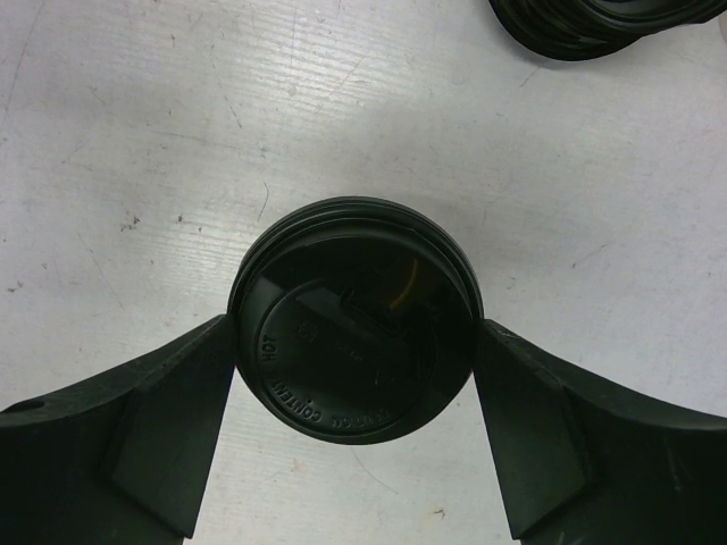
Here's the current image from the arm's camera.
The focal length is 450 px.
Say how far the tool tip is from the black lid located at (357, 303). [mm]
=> 13
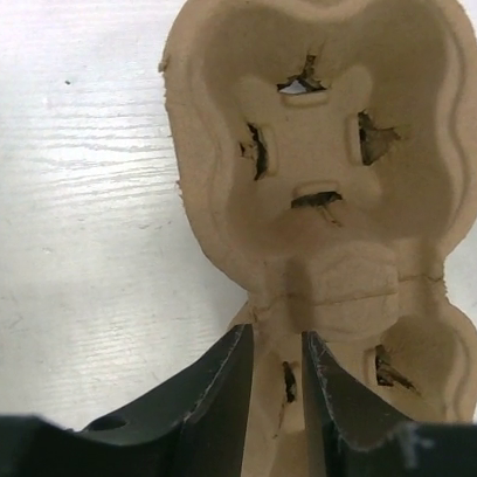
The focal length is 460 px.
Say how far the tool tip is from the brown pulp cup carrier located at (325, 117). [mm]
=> 96
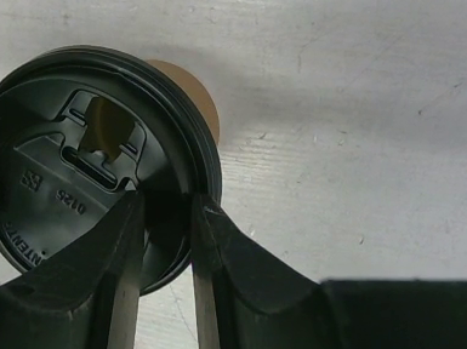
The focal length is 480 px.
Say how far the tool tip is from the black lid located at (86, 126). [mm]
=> 34
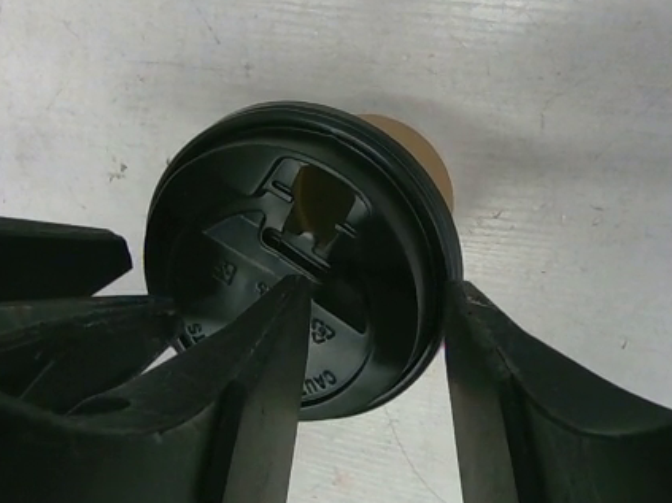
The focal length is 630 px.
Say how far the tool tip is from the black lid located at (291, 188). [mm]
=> 32
